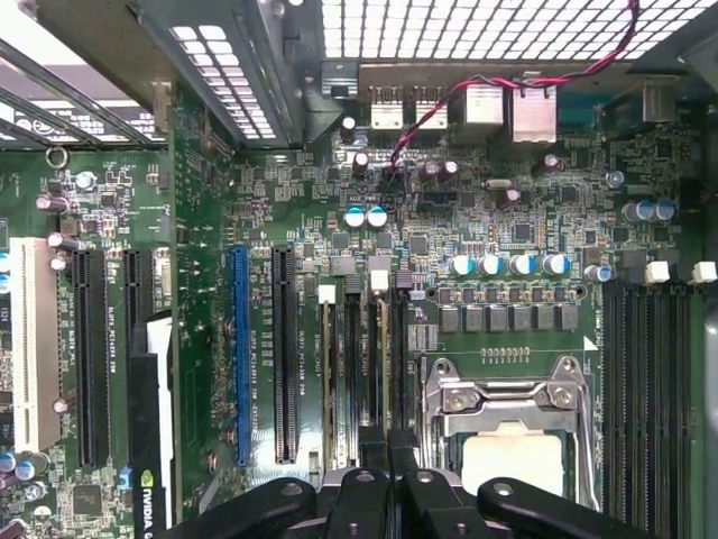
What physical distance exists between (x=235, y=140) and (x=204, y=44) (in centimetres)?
7.5

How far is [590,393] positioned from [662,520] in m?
0.064

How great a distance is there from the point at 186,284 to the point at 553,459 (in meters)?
0.165

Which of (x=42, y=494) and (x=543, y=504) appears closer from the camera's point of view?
(x=543, y=504)

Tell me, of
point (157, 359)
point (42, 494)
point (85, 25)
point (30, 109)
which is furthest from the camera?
point (42, 494)

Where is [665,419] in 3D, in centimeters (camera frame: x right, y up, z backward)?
(13.7, -6.4, -19.6)

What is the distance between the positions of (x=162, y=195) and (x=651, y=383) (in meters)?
0.229

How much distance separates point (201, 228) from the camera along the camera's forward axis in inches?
5.48

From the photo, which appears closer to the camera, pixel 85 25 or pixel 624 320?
pixel 85 25

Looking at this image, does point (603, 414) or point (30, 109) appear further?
point (603, 414)

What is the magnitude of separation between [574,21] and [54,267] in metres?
0.206

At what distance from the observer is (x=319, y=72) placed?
16.1 cm

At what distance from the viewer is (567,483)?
0.192 meters

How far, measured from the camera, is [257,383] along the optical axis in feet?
0.630

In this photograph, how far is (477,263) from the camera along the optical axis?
19.3 cm

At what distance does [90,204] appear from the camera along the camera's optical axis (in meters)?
0.189

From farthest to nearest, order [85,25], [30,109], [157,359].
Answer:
[30,109] > [157,359] > [85,25]

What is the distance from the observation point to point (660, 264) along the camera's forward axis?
0.179 metres

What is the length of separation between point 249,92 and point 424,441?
0.153 m

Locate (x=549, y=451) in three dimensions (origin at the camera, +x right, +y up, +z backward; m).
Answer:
(0.082, -0.075, -0.189)

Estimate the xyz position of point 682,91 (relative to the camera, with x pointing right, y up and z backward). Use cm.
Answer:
(13.5, 7.7, -18.3)

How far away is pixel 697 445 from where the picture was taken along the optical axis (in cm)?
19.7

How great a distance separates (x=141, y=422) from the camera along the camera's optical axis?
0.122 meters
